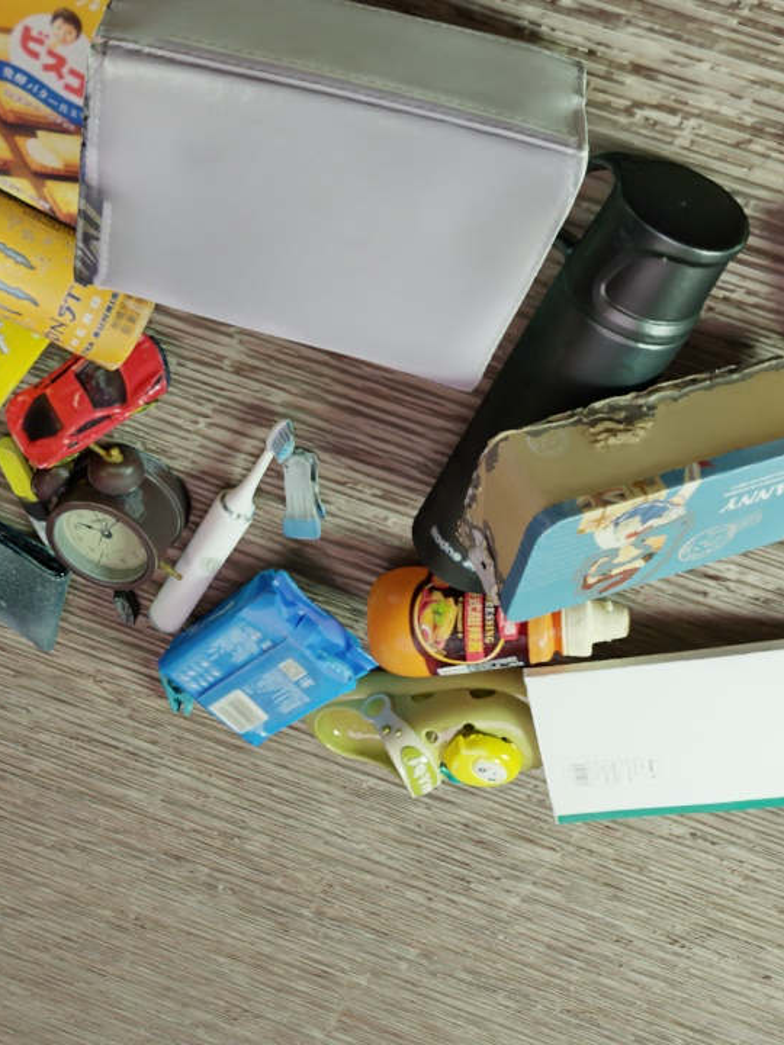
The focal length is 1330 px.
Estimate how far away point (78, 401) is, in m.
0.745
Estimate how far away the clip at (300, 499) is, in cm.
79.1
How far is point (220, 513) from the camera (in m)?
0.821
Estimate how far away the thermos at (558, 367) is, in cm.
65.5
